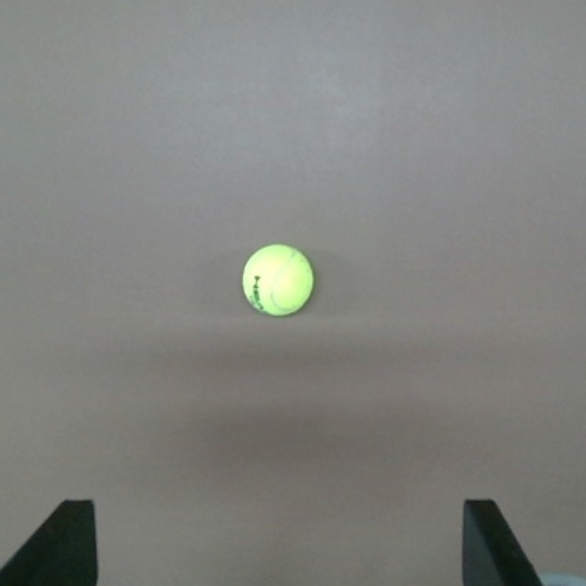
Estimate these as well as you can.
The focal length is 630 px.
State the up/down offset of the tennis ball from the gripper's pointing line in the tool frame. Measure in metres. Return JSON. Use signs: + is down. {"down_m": -0.030}
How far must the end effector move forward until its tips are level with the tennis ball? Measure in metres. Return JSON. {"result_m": 0.405}
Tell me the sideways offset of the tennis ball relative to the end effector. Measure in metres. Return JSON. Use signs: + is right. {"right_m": -0.029}
